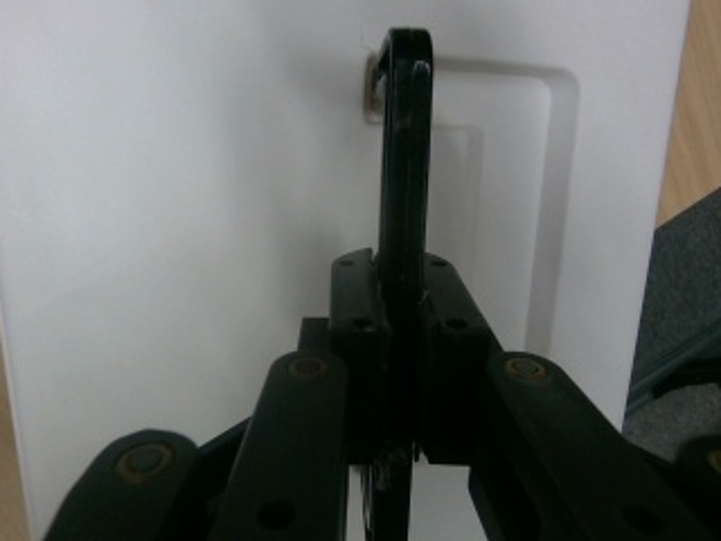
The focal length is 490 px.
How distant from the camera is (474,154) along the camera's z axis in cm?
21.4

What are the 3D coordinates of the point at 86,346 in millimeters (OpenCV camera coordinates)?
(-120, 33, 210)

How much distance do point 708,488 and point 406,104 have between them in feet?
0.215

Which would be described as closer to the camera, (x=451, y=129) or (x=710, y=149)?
(x=451, y=129)

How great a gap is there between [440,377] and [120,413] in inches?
7.51

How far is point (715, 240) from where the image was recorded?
113.9 centimetres

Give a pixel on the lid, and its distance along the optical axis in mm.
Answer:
(176, 226), 200 mm

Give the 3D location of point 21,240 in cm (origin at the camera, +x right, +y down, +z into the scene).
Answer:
(-14.2, -1.3, 19.8)

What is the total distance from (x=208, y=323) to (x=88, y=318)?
5.2 centimetres

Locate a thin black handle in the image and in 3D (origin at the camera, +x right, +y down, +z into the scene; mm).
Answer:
(406,136), at (8, -22, 82)

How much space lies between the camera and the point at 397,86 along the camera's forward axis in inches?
3.17

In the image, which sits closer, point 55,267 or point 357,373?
point 357,373

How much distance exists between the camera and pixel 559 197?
22.2 centimetres

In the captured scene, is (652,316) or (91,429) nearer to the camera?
(91,429)

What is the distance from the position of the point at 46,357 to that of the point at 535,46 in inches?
9.81

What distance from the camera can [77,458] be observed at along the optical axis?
224 millimetres

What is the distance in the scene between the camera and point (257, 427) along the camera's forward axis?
6.1 cm

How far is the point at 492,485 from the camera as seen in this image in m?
0.073

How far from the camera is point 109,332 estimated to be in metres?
0.208
